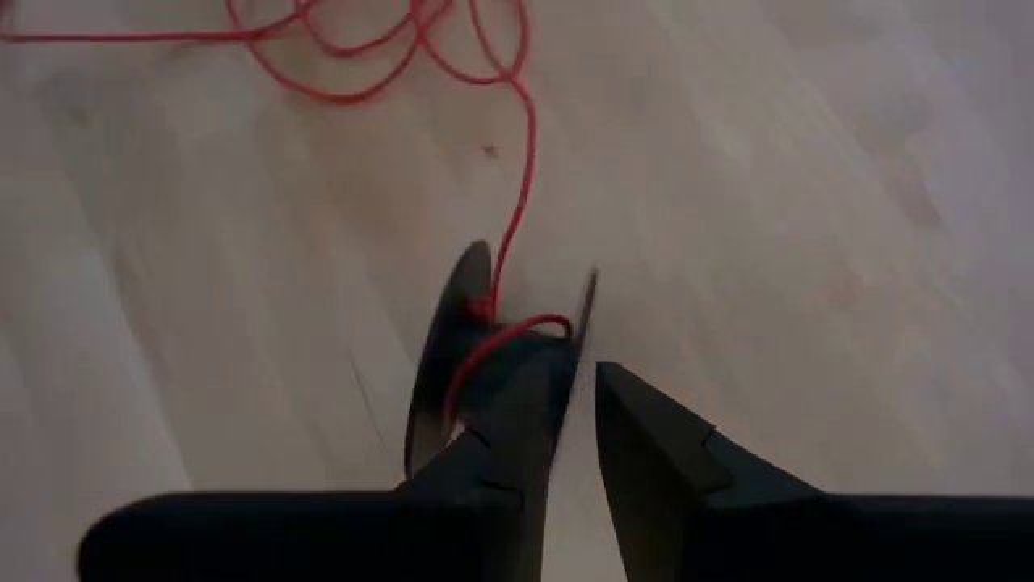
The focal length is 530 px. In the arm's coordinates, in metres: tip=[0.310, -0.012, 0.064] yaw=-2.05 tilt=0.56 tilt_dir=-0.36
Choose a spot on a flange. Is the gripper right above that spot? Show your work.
Flange: at (580, 327)
Where the gripper would land: (568, 388)
Error right in the image ~ 0.004 m
Error up in the image ~ 0.020 m
Image right, in the arm's axes = (cos(yaw), sin(yaw)) = (cos(-2.05), sin(-2.05)) = (-0.461, -0.887)
Image up, in the arm's axes = (-sin(yaw), cos(yaw)) = (0.887, -0.461)
Move = error right * image right + error up * image up = 0.004 * (-0.461, -0.887) + 0.020 * (0.887, -0.461) = (0.016, -0.013) m
New position = tip + move = (0.310, -0.012) + (0.016, -0.013) = (0.326, -0.025) m
Distance to move = sqrt(0.016**2 + (-0.013)**2) = 0.021 m
Lined up (within 0.02 m)? 0.021 >= 0.02, so no
